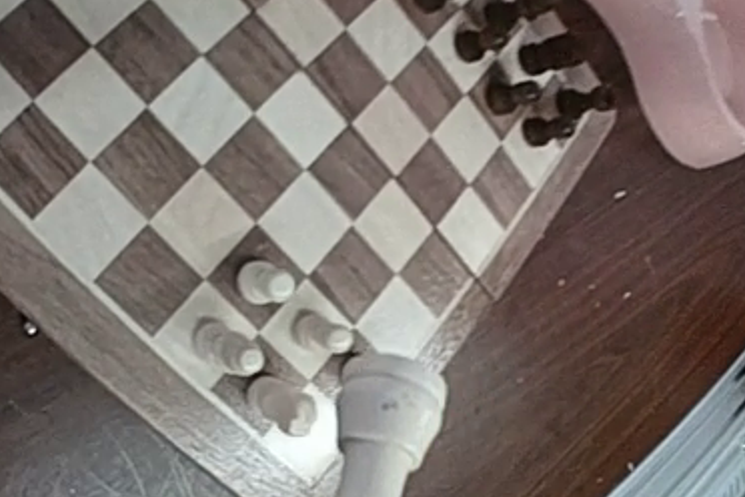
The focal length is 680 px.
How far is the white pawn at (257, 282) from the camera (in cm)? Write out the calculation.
Actual size ≈ 2.1 cm
Edges: (237, 282), (293, 282)
Size in the image = 293 - 237 = 56 px
Depth = focal length * actual size / size in the image = 680 * 2.1 / 56 = 25.5 cm
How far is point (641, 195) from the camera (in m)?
0.411
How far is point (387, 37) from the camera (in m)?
0.290
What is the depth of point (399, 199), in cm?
29.1
